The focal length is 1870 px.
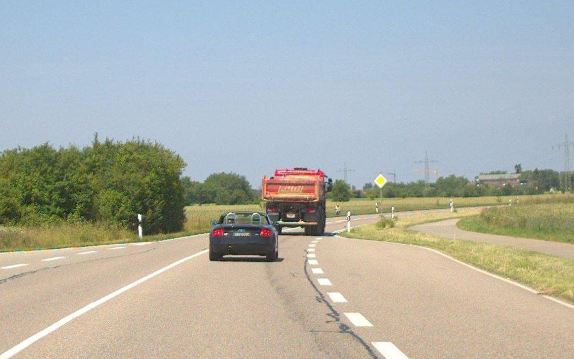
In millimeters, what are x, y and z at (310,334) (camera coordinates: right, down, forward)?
(285, 1823, 22189)

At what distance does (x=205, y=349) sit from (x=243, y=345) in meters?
0.73

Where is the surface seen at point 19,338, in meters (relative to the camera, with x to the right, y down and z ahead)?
(-3.02, 1.78, 21.01)

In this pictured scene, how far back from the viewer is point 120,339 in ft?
68.8

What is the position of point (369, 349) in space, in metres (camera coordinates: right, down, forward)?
(0.89, 1.81, 20.10)

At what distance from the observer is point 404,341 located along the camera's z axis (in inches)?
831

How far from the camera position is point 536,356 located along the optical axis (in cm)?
1944

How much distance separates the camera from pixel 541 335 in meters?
22.3

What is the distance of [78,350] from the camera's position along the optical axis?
63.3 feet

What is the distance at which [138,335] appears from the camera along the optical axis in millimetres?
21365

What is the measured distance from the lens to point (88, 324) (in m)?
23.3

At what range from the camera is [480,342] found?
69.7 ft

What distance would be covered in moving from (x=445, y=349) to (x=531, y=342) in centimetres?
146

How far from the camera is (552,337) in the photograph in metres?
22.3
